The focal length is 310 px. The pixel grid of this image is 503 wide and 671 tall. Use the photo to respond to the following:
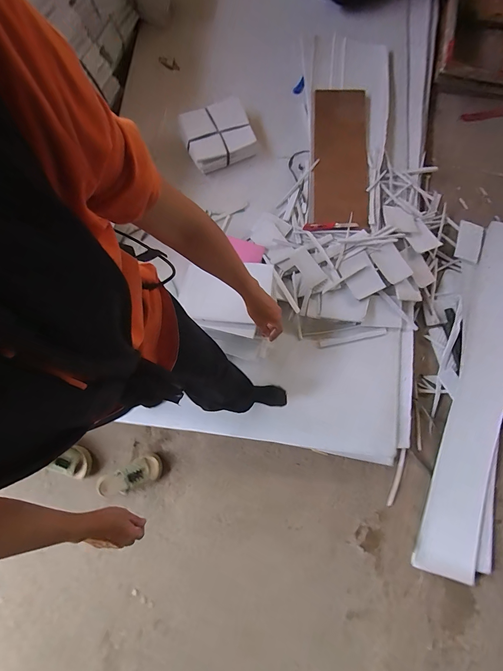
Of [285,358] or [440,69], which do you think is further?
[440,69]

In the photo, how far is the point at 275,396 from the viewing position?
3.643 feet

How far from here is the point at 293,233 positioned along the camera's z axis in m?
1.273

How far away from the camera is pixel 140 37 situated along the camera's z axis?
1480mm

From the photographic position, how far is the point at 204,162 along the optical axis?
1.352 metres

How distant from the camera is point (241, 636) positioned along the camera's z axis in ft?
3.563

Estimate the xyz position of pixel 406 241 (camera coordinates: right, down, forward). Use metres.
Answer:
(0.629, -0.381, 1.264)

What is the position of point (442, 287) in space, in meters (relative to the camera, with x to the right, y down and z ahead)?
(0.816, -0.207, 1.333)

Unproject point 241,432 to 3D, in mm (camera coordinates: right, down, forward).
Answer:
(-38, 363, 1172)

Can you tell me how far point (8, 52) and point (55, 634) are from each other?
1.663 m

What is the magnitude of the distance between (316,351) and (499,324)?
0.746 meters

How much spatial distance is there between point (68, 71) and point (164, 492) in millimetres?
1286

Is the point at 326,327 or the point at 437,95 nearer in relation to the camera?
the point at 326,327

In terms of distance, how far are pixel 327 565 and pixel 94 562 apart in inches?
33.65

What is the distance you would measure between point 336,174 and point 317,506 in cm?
137.9

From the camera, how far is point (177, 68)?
1.479 meters

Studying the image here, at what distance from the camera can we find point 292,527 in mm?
1168

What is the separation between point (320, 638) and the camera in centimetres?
108.1

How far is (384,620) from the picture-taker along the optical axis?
3.591ft

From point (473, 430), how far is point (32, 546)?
1.364 metres
